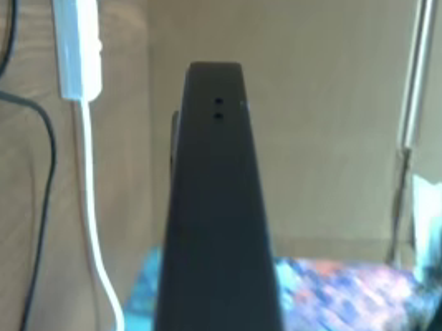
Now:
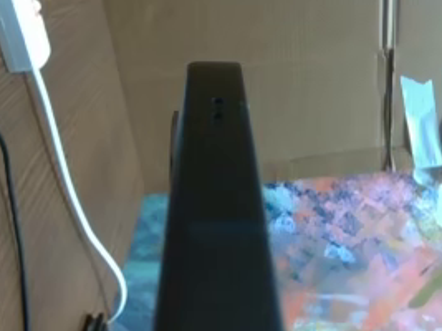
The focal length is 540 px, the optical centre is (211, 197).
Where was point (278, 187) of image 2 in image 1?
[282, 263]
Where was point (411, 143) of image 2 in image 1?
[416, 240]
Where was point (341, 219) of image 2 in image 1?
[339, 305]
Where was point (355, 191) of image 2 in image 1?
[356, 279]
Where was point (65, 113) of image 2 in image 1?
[99, 149]
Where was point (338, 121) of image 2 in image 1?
[349, 208]
